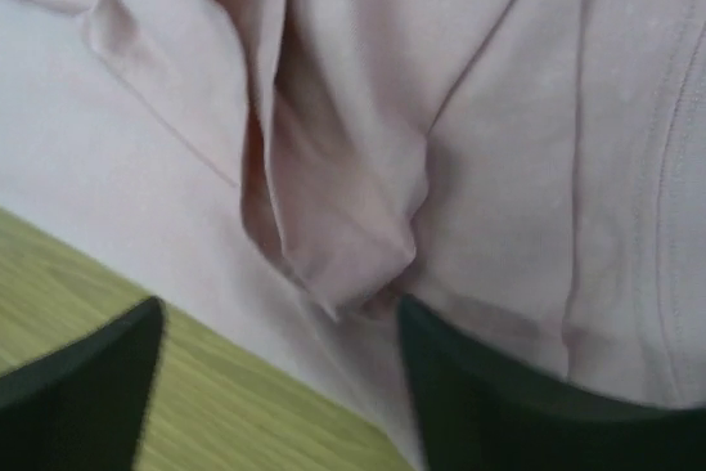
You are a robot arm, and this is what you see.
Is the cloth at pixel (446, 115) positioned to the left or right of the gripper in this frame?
Right.
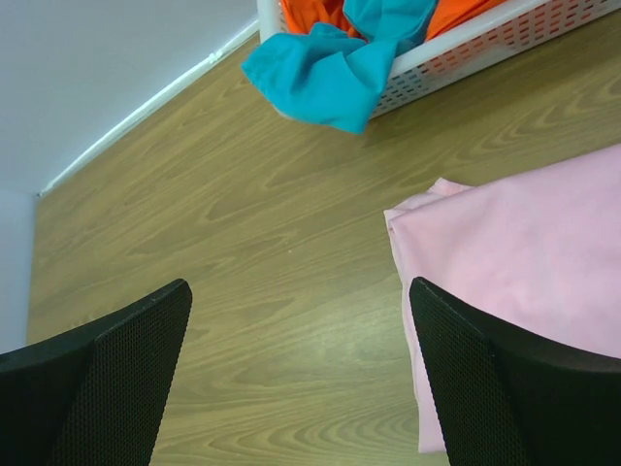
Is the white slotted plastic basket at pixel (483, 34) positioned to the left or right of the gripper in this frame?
Right.
